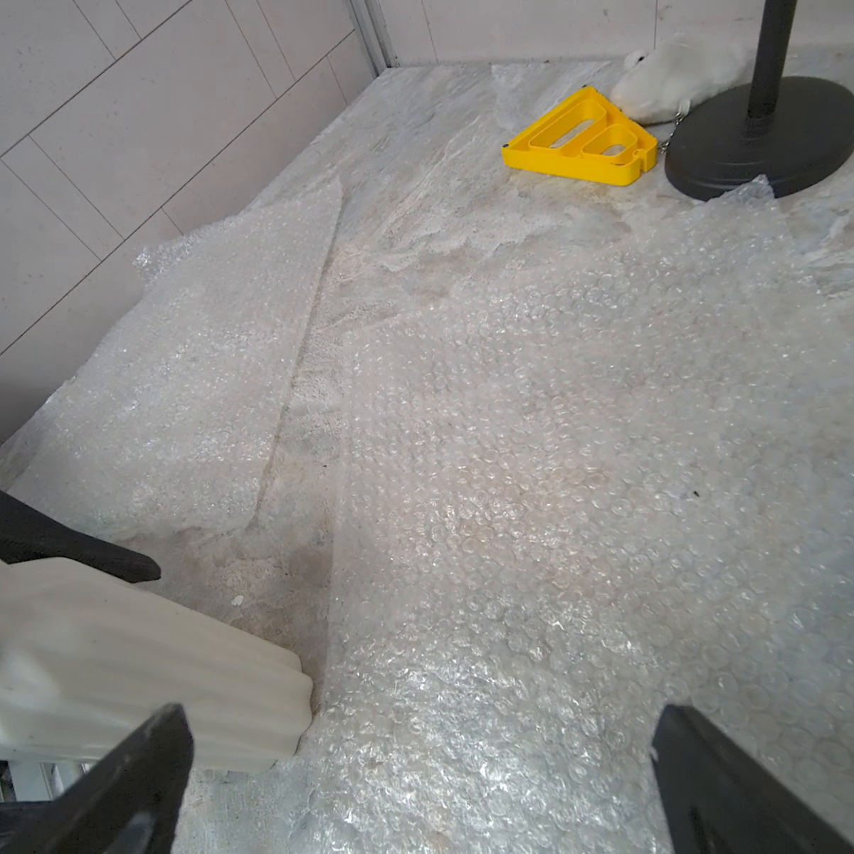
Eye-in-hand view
Straight-line distance, gripper fingertips to the bubble wrap at (x=573, y=445)? No need to be exact. -> Estimated at 22 centimetres.
Is the white vase at (x=56, y=665) less than 20 centimetres away from the gripper tips or not? Reply YES or NO. -> YES
